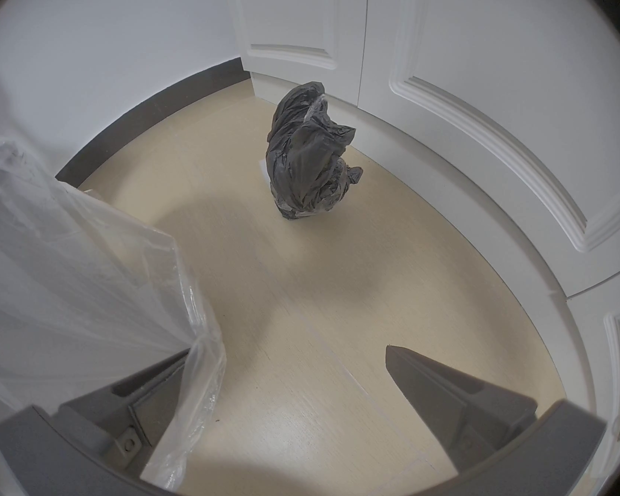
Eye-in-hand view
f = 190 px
farther from camera (the spot at [342, 427] vs the spot at [180, 237]): The spot at [180, 237]
distance from the spot at [298, 171] to the spot at [385, 377]: 23 centimetres
distance from camera to the spot at [392, 159]: 29 centimetres
d(the spot at [217, 317], the spot at [392, 159]): 35 centimetres
distance the spot at [180, 237] to the spot at [342, 427]: 34 centimetres
the spot at [409, 283] depth from viewpoint: 23 centimetres
range to the spot at [385, 377]: 18 centimetres
closer: the spot at [298, 171] or the spot at [217, 317]: The spot at [298, 171]
